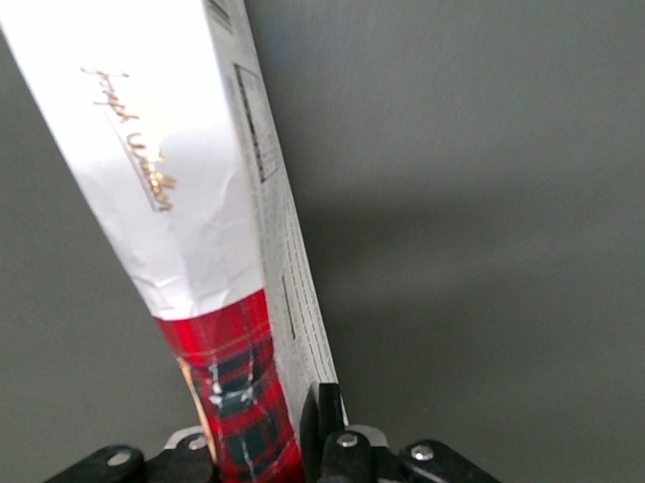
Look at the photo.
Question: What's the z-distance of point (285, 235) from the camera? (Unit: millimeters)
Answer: 122 millimeters.

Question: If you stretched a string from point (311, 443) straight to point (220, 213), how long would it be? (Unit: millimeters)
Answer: 73 millimeters.

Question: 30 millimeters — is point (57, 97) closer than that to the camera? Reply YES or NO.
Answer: NO.

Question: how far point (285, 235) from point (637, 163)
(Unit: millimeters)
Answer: 125 millimeters.

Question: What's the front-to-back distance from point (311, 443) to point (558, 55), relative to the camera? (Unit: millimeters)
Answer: 27 millimeters.

